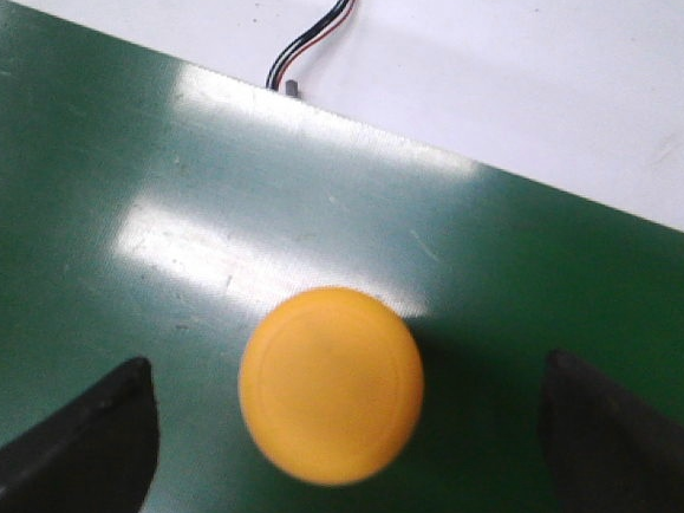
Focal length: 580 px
I want to know how far the spot at pixel <462, 427> is from the camera. Give it in cm. Format: JSON Answer: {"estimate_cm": 18.6}
What depth would a depth sensor at the camera report for the spot at pixel <422, 114>? Give it in cm. Format: JSON Answer: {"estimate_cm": 27.1}
From this vantage point, how far off is the spot at pixel <614, 76>? Give it in cm. Format: JSON Answer: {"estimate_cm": 26.9}
So how far is the spot at pixel <422, 114> from the spot at pixel <0, 436>? Give it in cm. Format: JSON Answer: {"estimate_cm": 21.0}
distance from camera to the spot at pixel <0, 436>? Give it in cm. Format: JSON Answer: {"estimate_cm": 19.7}
How far into the scene is the spot at pixel <200, 182>, counting from the camera? Give it in cm. Format: JSON Answer: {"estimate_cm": 20.4}
What distance is the spot at pixel <453, 320> from the camera at? Give it in cm. Format: JSON Answer: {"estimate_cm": 19.1}
